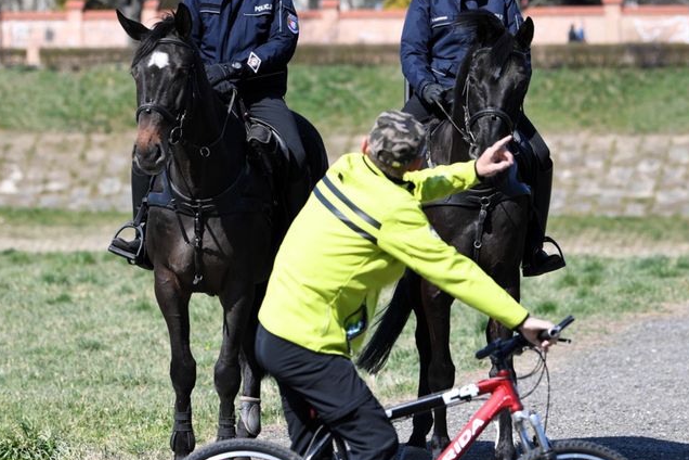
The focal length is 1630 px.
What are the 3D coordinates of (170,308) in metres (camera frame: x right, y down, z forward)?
(-0.99, 0.45, 9.24)

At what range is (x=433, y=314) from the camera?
380 inches

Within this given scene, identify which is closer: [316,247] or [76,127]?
[316,247]

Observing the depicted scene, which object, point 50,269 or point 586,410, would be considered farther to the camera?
point 50,269

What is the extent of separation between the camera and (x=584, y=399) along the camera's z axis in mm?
12105

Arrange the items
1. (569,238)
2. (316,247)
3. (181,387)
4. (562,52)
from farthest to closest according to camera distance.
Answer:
1. (562,52)
2. (569,238)
3. (181,387)
4. (316,247)

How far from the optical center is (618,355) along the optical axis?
1427cm

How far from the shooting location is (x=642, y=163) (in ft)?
106

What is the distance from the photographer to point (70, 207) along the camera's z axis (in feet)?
103

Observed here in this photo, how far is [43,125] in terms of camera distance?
120ft

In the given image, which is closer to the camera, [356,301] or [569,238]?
[356,301]

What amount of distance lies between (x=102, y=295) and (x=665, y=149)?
56.1 ft

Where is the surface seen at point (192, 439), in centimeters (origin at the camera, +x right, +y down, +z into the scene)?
(-88, 121, 939)

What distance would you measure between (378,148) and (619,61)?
32954 millimetres

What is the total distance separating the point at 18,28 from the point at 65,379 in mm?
40144

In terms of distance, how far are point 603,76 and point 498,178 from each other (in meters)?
29.3

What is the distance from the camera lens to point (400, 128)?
6580mm

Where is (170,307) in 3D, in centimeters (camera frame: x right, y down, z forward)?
(-99, 44, 924)

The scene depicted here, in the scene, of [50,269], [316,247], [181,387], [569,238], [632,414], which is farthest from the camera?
[569,238]

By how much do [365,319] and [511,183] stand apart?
10.2 ft

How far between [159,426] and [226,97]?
2530mm

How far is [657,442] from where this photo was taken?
10.7m

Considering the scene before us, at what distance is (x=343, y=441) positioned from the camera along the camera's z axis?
22.1ft
